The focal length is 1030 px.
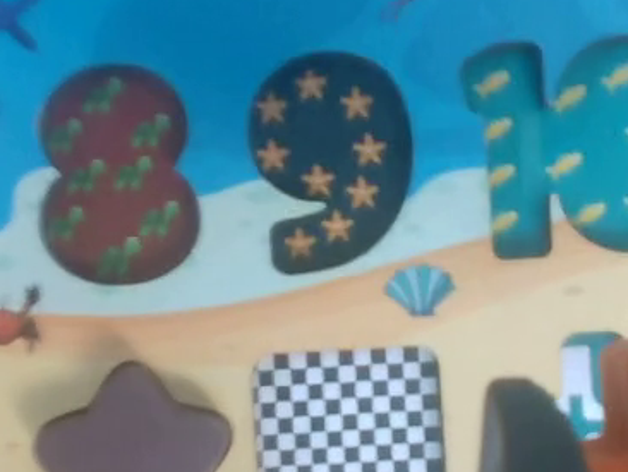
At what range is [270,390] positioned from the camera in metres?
0.190

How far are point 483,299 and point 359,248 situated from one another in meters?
0.024

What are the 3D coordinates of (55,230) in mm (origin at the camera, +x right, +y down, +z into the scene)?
(-47, -1, 190)

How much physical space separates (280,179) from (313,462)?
0.173ft

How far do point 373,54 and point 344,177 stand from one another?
2.3cm

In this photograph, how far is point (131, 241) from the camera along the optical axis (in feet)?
0.624

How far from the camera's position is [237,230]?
190 millimetres

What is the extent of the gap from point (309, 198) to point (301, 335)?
2.5cm

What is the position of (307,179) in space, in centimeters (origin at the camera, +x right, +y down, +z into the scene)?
(-0.1, -1.0, 19.0)

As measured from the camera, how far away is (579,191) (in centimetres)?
19.1

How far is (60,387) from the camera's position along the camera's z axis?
18.9cm

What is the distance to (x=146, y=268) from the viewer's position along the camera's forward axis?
190 mm

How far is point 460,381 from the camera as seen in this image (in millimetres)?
190

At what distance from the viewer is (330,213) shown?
190 mm

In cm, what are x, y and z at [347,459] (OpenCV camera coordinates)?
(0.6, 4.1, 19.1)

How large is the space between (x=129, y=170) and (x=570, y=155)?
0.081 metres

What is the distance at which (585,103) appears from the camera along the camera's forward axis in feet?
0.626
